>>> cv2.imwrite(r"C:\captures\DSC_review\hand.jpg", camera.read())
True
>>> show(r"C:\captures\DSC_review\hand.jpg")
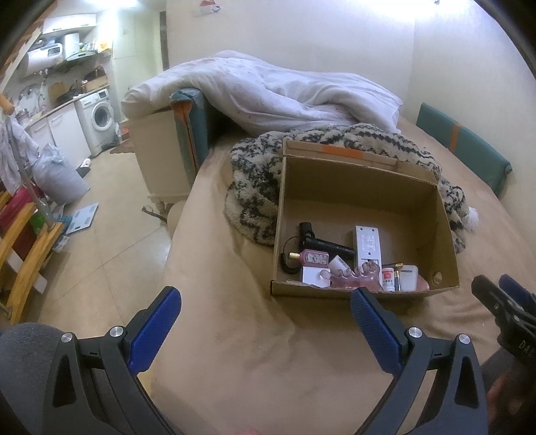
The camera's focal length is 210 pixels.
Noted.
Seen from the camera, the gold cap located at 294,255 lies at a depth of 30.3cm.
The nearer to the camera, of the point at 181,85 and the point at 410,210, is the point at 410,210.
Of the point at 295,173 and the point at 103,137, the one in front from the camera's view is the point at 295,173.
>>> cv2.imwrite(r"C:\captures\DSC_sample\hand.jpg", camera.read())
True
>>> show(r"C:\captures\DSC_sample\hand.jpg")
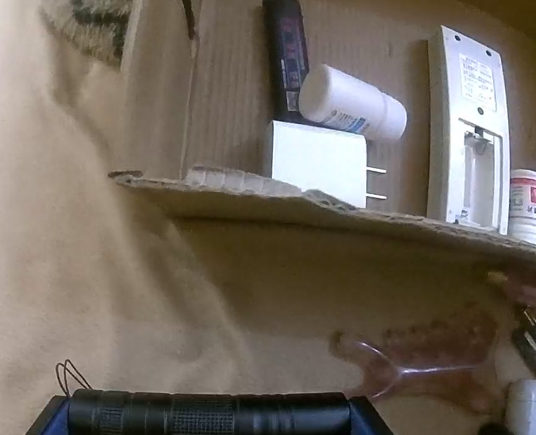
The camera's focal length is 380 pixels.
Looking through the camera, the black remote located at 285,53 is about 17.6cm away.
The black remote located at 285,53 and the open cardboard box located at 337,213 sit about 12.2cm from each other.
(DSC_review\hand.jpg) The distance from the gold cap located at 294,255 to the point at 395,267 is 17.8cm.
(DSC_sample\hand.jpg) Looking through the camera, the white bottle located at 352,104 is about 16.0cm away.
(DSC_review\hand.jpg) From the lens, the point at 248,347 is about 23.2cm away.
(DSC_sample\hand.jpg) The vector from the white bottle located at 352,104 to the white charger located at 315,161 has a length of 3.3cm.
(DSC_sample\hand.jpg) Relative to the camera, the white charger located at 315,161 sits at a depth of 15.6cm.
